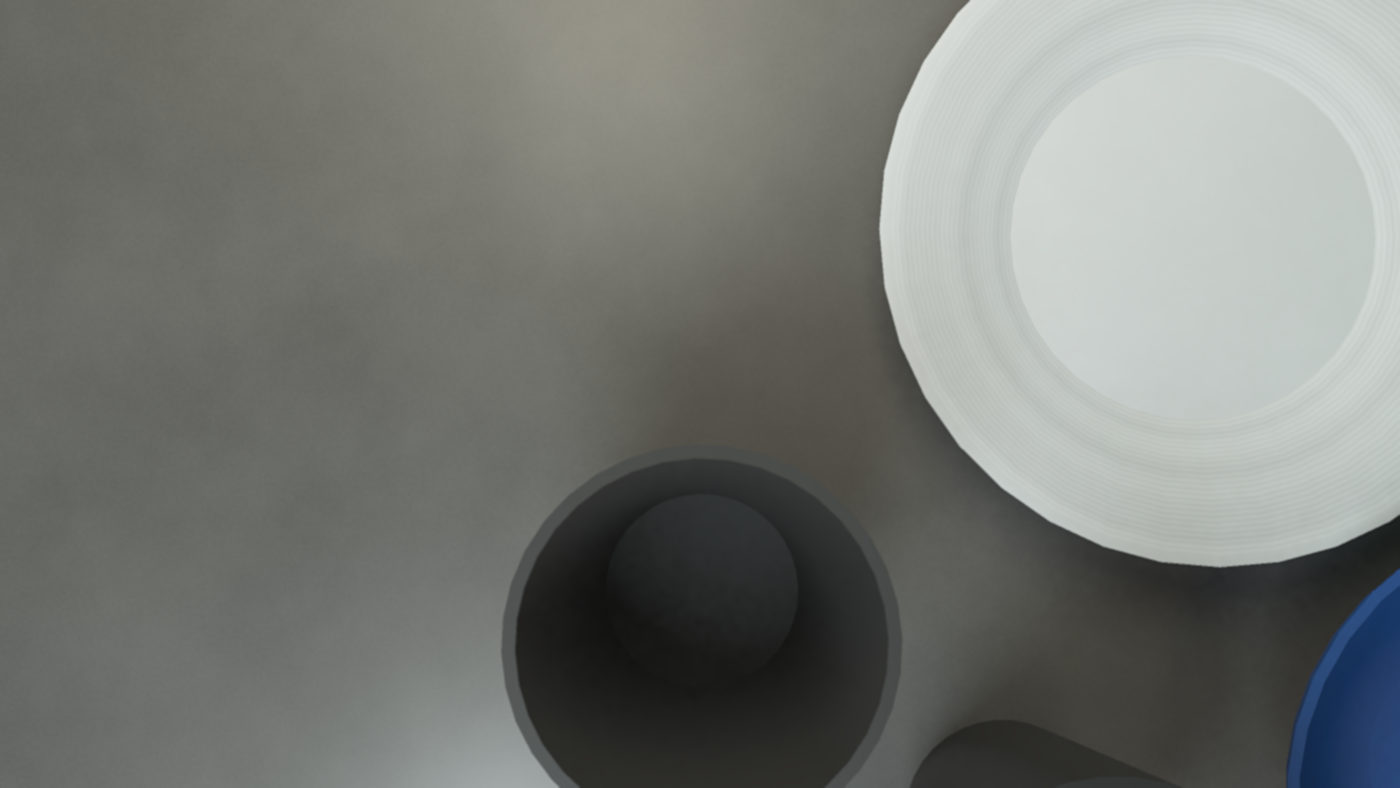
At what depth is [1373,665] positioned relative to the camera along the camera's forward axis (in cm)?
32.1

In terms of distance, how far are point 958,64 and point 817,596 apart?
15.1 centimetres

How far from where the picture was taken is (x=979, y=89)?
12.46 inches

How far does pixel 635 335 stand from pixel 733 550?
6.8 cm

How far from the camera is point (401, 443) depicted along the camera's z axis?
32.8 cm

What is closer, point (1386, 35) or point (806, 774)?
point (806, 774)

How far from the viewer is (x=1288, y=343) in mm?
324

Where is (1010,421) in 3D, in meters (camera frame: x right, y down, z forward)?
(0.086, 0.008, 0.314)

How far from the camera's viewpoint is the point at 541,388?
0.329 m

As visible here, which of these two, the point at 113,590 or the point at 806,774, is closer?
the point at 806,774

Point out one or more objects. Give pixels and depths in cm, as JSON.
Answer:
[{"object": "cup", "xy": [701, 629], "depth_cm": 32.3}]

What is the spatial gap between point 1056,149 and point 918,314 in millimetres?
66

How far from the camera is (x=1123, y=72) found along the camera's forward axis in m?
0.326

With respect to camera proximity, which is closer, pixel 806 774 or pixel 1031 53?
pixel 806 774

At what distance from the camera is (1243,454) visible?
1.047 feet

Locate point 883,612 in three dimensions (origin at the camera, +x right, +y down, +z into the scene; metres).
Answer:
(0.040, 0.048, 0.247)

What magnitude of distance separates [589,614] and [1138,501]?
15.4 centimetres

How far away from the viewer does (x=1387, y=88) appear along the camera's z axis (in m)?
0.320
